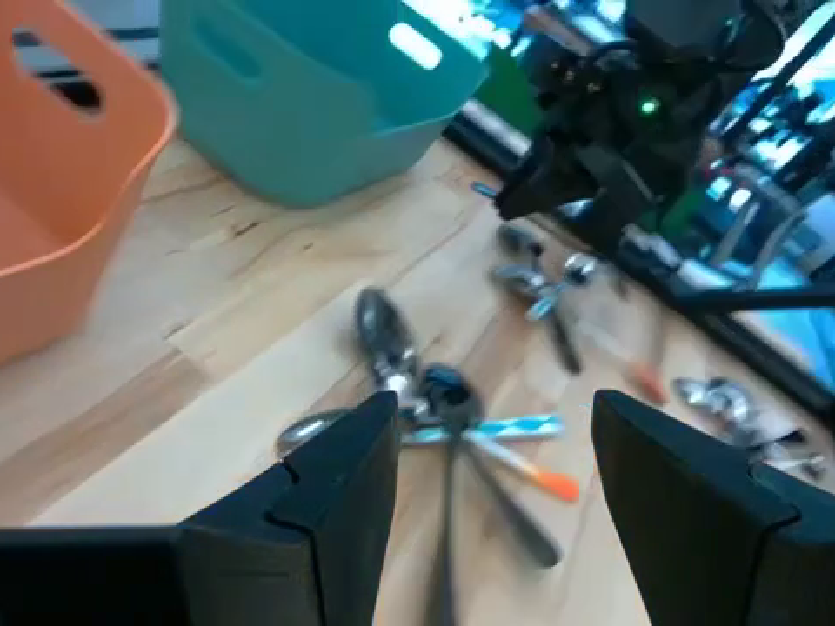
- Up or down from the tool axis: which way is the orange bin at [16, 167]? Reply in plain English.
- In the gripper frame, the vertical direction toward the orange bin at [16, 167] is up.
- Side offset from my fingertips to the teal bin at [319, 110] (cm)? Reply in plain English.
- The off-center distance of the teal bin at [319, 110] from the gripper centerline is 9.4 cm left.
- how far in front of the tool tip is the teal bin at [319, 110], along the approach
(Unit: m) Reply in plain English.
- Looking down the gripper's axis, the fingertips are behind the teal bin at [319, 110] by 0.295 m.
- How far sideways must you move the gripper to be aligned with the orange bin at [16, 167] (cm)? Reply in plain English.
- The horizontal offset in the image from the tool tip to the orange bin at [16, 167] is 23.3 cm left.
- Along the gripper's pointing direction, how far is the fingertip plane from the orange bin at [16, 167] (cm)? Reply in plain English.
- Depth-wise, along the approach, the orange bin at [16, 167] lies in front of the fingers by 20.0 cm.
